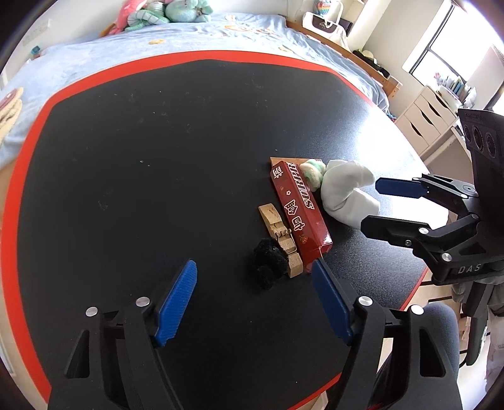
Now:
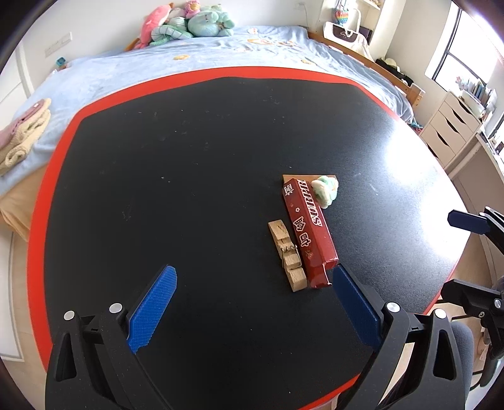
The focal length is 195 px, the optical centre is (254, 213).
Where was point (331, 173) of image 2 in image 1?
[317, 157]
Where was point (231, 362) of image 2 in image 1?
[234, 358]
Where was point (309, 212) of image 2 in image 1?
[301, 195]
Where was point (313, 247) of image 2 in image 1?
[307, 231]
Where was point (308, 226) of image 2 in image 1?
[301, 209]
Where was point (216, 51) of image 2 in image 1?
[193, 36]
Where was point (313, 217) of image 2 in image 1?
[305, 200]
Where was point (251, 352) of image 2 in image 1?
[254, 345]
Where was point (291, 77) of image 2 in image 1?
[271, 62]
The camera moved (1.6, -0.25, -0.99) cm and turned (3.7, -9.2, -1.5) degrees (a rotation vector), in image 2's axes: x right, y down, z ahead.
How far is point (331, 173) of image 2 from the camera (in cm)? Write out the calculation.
In image 1: (317, 157)
Lens distortion: too large to triangulate
Estimated depth ≈ 19.8 cm
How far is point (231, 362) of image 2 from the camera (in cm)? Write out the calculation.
In image 1: (234, 358)
Lens distortion: too large to triangulate
Estimated depth ≈ 10.5 cm
